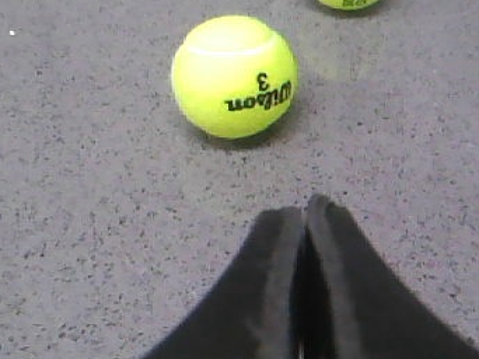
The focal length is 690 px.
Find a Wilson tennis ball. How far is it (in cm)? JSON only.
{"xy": [234, 69], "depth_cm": 35.2}
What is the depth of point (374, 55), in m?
0.462
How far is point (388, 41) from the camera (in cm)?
47.5
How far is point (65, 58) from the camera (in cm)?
45.6
